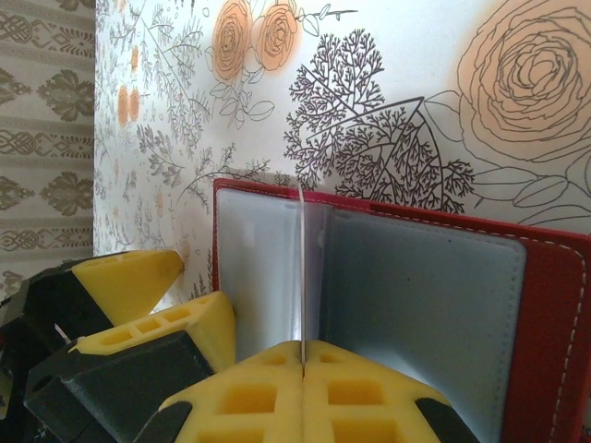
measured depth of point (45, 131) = 498mm
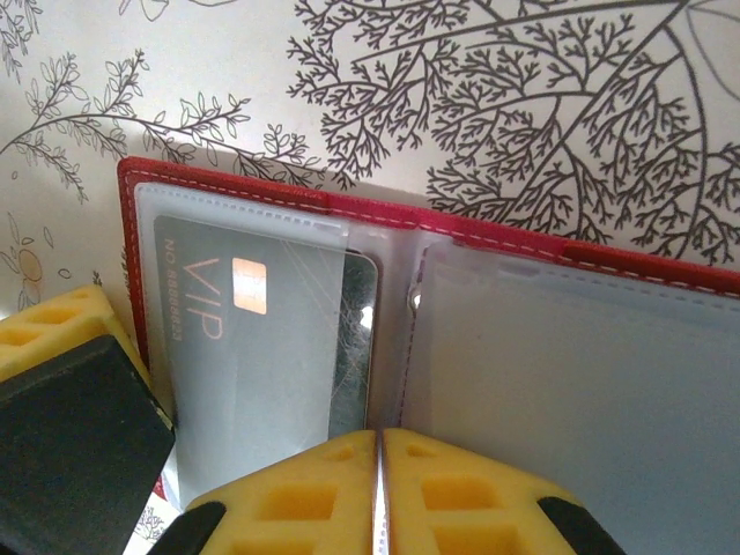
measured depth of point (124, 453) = 100mm
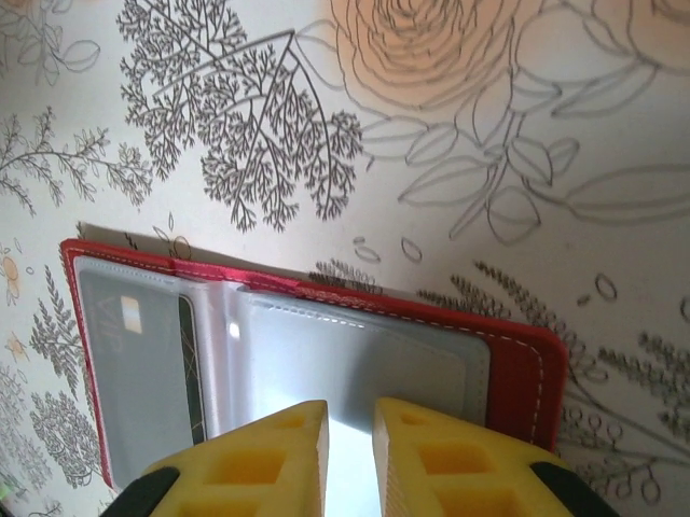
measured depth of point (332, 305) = 98mm
